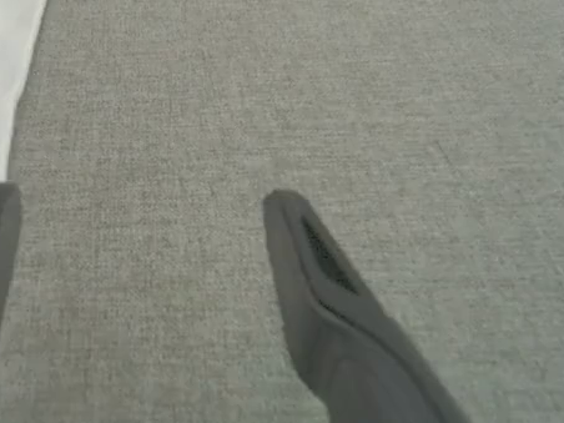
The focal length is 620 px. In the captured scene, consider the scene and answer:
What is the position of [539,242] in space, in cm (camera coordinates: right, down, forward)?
(5.5, 0.6, 15.5)

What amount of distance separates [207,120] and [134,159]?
0.081ft

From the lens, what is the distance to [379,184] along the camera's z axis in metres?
0.160

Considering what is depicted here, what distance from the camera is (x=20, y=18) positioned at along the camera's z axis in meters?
0.196

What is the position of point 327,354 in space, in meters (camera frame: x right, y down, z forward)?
(0.005, 0.018, 0.087)

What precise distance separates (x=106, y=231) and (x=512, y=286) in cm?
8.7

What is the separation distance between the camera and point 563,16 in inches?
8.64

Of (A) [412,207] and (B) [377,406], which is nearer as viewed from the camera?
(B) [377,406]

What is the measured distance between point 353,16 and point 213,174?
87mm

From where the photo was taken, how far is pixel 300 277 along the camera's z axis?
0.092 m

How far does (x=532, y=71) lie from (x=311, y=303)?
0.137 m

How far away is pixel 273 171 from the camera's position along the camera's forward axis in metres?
0.159

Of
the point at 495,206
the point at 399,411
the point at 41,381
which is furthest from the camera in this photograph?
the point at 495,206

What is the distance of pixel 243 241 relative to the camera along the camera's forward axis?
0.472ft

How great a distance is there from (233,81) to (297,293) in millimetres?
104

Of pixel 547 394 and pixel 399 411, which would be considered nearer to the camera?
pixel 399 411

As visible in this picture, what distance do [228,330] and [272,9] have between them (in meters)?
0.125

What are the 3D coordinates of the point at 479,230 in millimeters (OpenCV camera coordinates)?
(43, 4, 154)

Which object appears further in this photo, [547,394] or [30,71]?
[30,71]

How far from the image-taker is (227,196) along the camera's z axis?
0.152 m

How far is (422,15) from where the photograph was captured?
214 millimetres

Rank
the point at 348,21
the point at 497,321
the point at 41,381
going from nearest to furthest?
1. the point at 41,381
2. the point at 497,321
3. the point at 348,21

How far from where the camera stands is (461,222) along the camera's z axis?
6.11 inches
